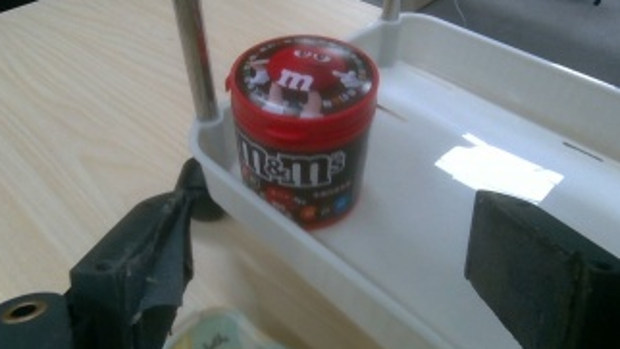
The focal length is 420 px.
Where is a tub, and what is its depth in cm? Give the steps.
Position in the image: (303, 130)
Endpoints: (233, 116), (367, 143)
Apparent span = sqrt((367 - 233)**2 + (143 - 116)**2) = 137 px
Actual span ~ 6.1 cm
Depth = focal length * actual span / apparent span = 420 * 6.1 / 137 = 18.7 cm
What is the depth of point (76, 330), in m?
0.063
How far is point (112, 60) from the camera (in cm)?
40.2
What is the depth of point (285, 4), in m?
0.490
